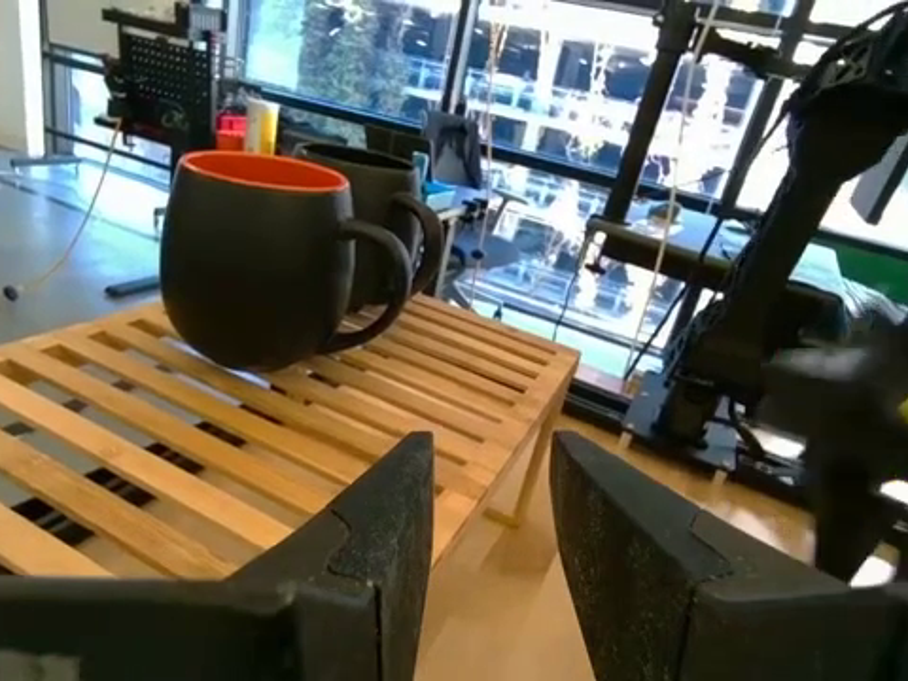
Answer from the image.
Homework: in the wrist camera image, how far above or below the gripper axis is the handle seen at <358, 229>? (in centimetres) Leave out the unit. Count up as positive.
Answer:
0.4
What's the distance from my viewpoint to the black mug seen at <261, 229>? (in centimetres) Leave out the unit.
Answer:
29.6
gripper has to go right for the black mug seen at <261, 229>?
Answer:
No
How far left or right of the fingertips is the handle seen at <358, 229>? (in centimetres) Leave out the unit. Use signs: + is left.
Answer:
5.0
